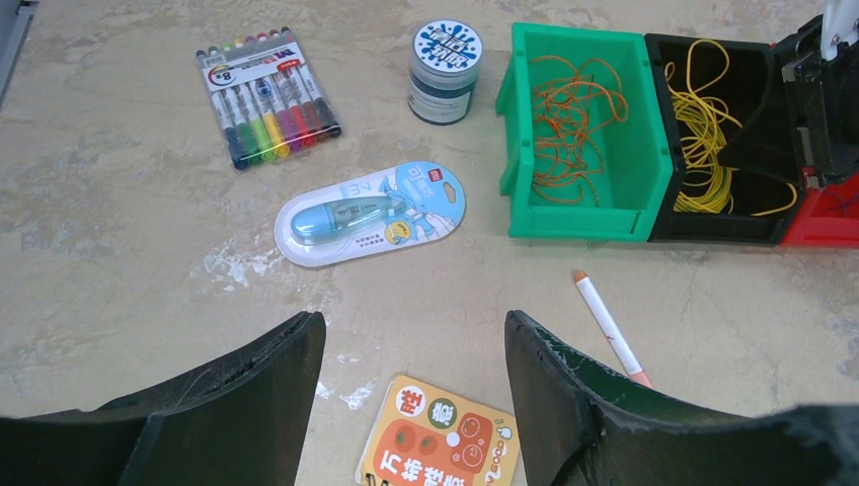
[request] To tow the green plastic bin @ column 630, row 184 toward the nearer side edge of the picture, do you pull it left?
[reply] no
[request] If an object sitting exactly at the photo's centre swapped places with the green plastic bin @ column 630, row 184, which way would that object move, right or left?
[reply] right
